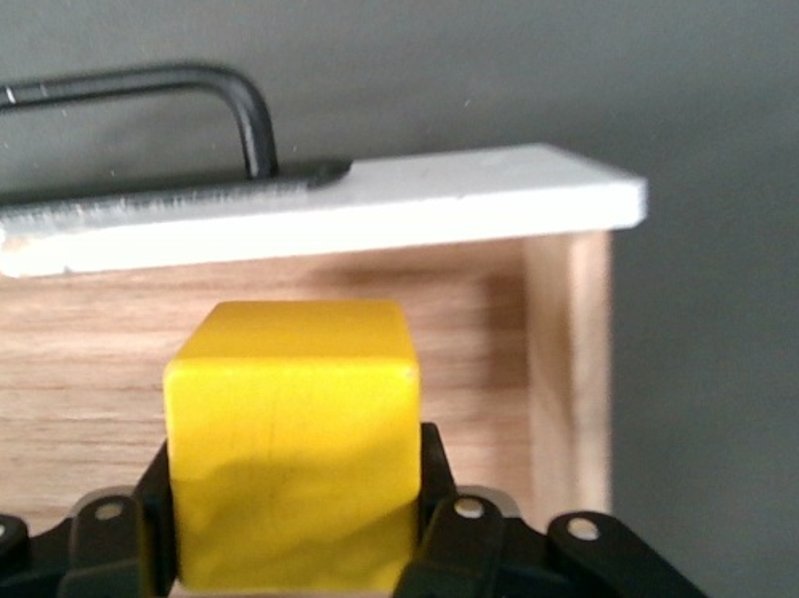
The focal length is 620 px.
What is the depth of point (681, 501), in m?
0.362
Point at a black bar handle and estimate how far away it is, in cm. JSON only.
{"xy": [262, 162], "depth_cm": 17.2}
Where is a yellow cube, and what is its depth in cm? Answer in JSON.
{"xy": [291, 395], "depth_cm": 12.1}
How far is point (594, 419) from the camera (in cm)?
18.1
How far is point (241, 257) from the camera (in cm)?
13.6
